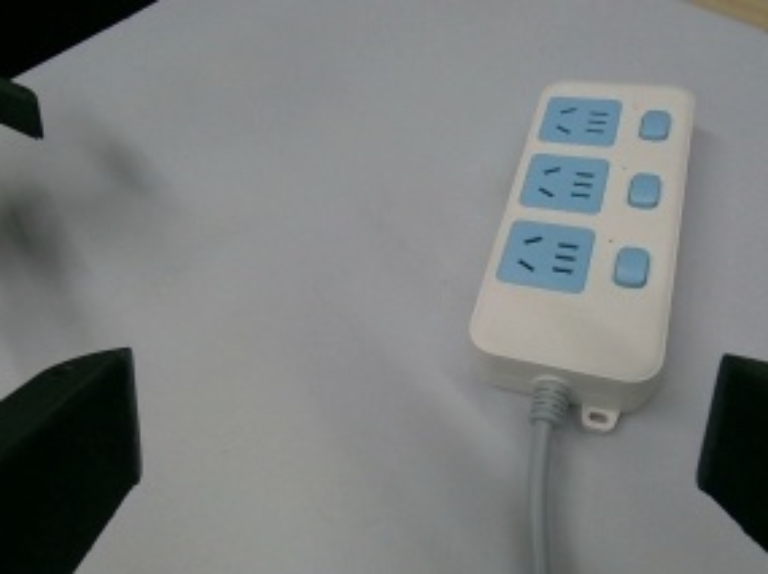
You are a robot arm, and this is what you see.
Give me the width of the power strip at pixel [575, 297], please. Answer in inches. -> About 2.6 in.
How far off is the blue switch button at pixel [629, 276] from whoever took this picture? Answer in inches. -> 8.6 in from the camera.
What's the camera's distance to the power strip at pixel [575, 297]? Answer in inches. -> I'd say 8.7 in.
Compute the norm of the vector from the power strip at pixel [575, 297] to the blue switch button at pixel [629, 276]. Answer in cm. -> About 2.1 cm apart.
